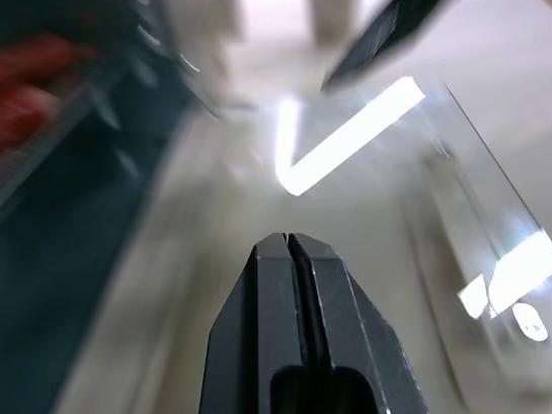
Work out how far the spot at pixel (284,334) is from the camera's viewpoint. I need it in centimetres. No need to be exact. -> Somewhere near 6 centimetres.
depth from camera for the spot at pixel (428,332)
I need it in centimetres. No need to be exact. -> Close to 15 centimetres.
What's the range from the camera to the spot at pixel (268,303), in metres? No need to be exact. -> Around 0.07 metres.
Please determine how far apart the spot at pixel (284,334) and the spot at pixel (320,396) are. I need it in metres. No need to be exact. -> It's about 0.01 metres.
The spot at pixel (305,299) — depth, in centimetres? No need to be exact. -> Maybe 7 centimetres.
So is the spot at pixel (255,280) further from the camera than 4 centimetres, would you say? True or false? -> True.
